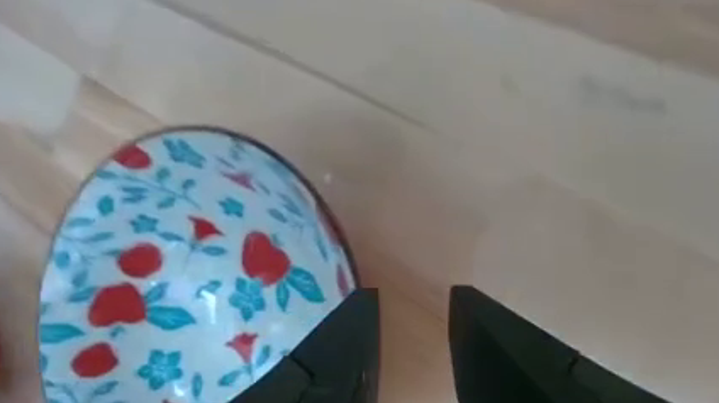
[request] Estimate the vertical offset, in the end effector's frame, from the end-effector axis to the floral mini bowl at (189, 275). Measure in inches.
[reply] down by 1.2 in
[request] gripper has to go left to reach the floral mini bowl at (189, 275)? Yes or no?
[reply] yes
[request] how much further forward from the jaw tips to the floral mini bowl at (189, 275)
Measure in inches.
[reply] 3.1 in
